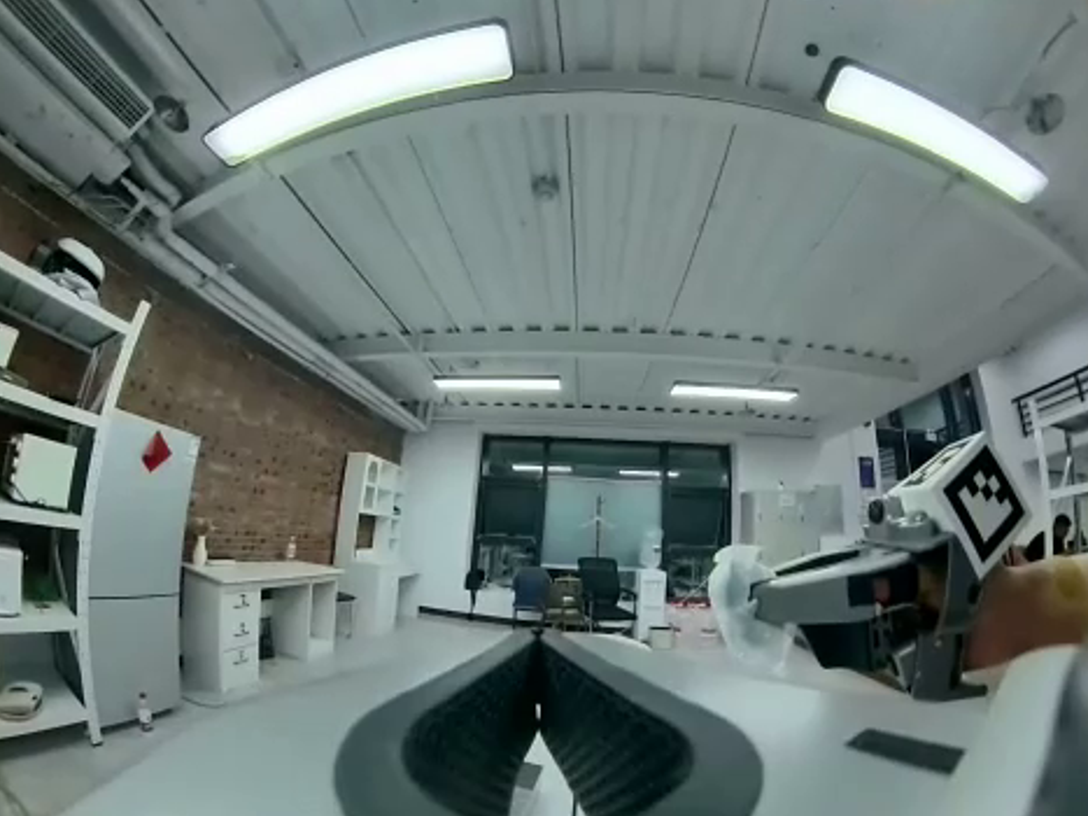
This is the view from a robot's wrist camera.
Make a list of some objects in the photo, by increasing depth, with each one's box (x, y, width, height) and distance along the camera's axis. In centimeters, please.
- white desk: [182, 562, 160, 133]; 166.2 cm
- black office chair: [578, 557, 58, 75]; 367.1 cm
- black office chair: [513, 567, 39, 60]; 380.0 cm

